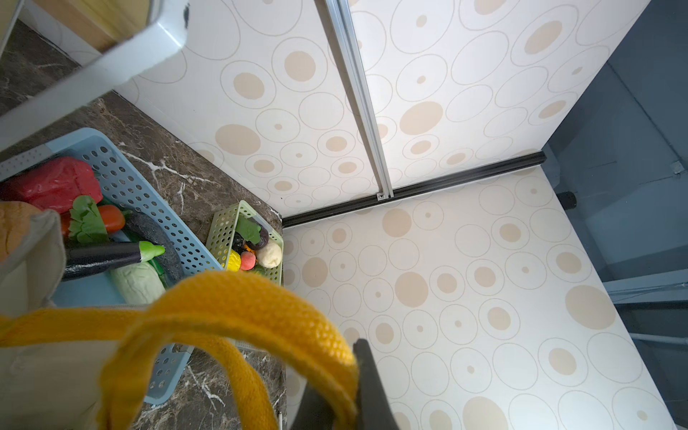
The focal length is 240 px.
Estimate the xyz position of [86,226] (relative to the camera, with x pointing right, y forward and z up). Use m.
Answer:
(-0.331, 0.312, -0.013)

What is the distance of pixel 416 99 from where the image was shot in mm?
552

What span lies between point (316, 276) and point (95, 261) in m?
0.666

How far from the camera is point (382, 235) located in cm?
89.0

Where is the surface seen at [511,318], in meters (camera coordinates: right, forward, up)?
(0.494, 0.692, -0.277)

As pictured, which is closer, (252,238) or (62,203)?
(62,203)

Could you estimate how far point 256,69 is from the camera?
17.90 inches

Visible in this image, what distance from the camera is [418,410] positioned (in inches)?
26.91

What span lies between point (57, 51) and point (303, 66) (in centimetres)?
37.0

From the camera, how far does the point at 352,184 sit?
2.780ft

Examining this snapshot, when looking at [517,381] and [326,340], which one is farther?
[517,381]

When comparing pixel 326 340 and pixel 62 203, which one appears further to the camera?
pixel 62 203

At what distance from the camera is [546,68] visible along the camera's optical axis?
51.8 cm

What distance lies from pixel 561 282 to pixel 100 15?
38.24 inches

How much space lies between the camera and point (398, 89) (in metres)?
0.520

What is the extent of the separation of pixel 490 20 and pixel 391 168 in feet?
1.368

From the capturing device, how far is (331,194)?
0.889m

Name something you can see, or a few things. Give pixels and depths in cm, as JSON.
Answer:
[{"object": "blue basket", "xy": [141, 186], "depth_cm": 36.3}]
